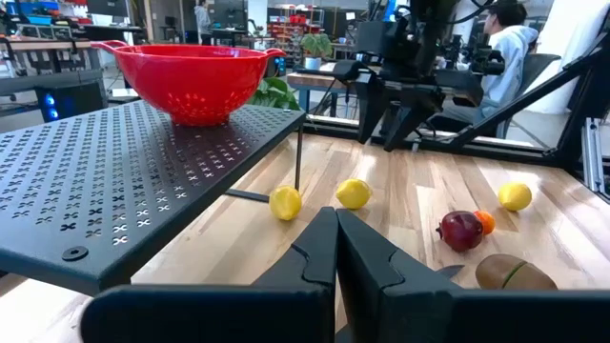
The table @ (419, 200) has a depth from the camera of 19.4in.
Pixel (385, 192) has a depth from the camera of 20.1in.
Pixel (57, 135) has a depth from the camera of 10.6in.
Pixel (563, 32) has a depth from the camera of 112.4in.
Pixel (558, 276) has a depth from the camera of 13.9in.
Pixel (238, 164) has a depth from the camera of 9.4in.
